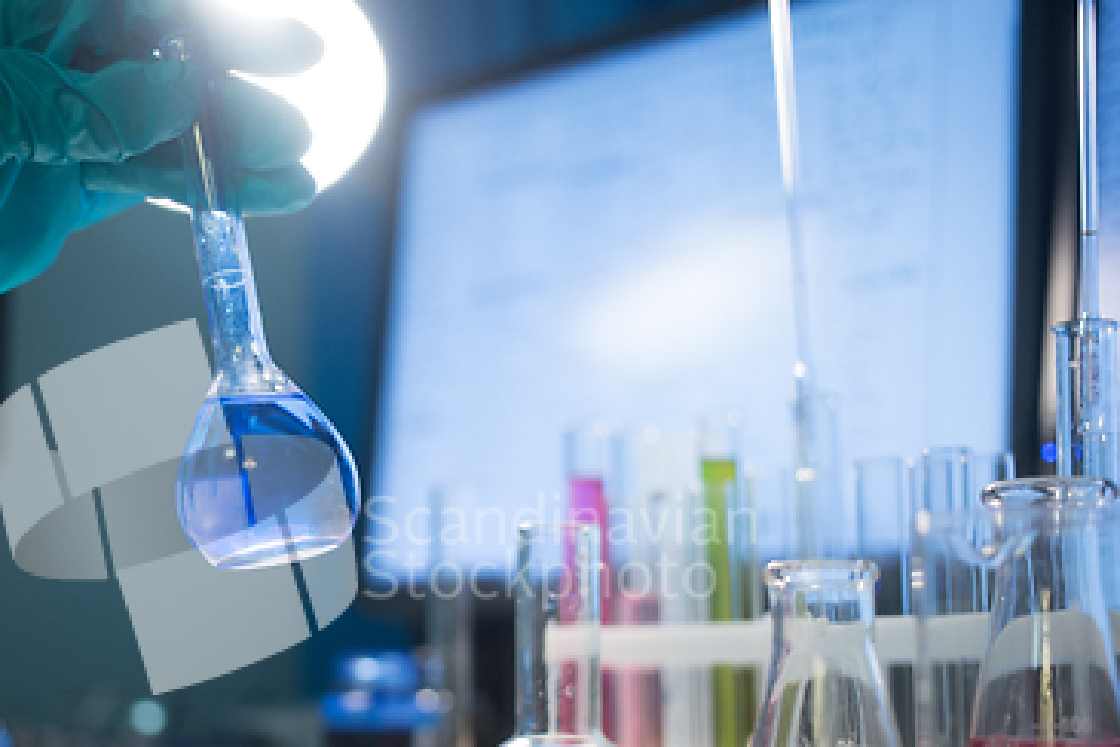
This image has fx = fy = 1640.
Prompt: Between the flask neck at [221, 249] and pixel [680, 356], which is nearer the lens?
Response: flask neck at [221, 249]

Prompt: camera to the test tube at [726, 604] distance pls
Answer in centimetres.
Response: 65.3

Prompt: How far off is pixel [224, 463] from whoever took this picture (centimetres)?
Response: 48.1

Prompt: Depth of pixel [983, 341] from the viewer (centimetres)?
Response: 70.5

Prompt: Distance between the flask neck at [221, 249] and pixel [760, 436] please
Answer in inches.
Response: 13.3

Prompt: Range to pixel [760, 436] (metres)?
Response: 0.773

